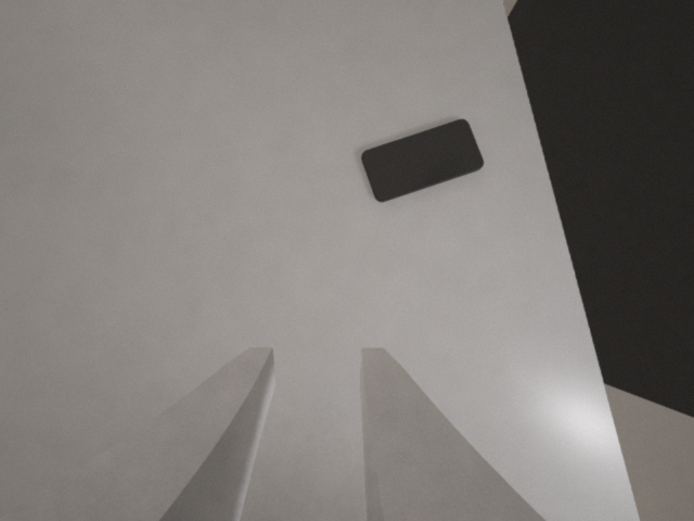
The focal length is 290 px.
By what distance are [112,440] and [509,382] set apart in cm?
47.4

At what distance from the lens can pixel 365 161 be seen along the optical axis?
1.192ft

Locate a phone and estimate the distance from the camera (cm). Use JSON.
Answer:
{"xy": [422, 160], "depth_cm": 36.3}

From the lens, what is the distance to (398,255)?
360 mm

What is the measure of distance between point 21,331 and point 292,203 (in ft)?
1.201

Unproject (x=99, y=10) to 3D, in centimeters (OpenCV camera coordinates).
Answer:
(-33.6, -33.9, 39.5)

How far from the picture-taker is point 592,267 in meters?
0.758

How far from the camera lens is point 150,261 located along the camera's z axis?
0.363 meters

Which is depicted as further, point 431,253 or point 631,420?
point 631,420

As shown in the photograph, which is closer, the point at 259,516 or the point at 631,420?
the point at 259,516

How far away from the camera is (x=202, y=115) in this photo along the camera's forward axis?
0.380 metres

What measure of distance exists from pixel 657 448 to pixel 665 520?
25.0cm

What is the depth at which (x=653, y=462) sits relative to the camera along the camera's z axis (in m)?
1.094

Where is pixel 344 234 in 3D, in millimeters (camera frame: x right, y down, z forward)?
(-3, -32, 364)

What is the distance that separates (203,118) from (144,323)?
0.269 metres

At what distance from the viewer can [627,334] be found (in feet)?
2.285

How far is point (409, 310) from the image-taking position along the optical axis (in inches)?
13.94

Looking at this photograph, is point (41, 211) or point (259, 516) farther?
point (41, 211)
